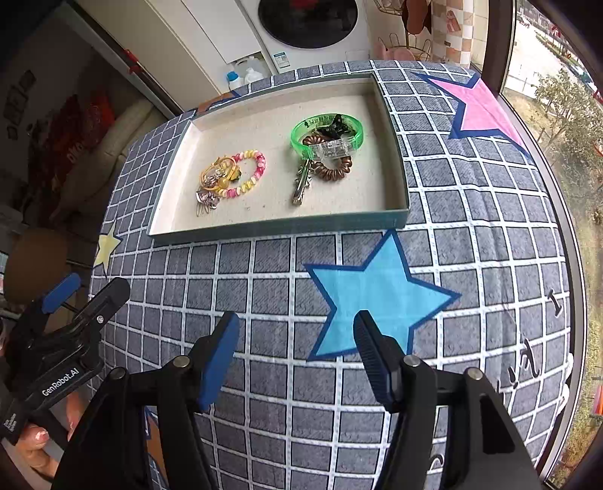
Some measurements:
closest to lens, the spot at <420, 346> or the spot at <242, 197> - The spot at <420, 346>.
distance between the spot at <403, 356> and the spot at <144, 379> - 3.9 in.
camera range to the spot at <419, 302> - 6.6 in.
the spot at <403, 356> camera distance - 3.0 in.
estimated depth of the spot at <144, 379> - 2.5 in.
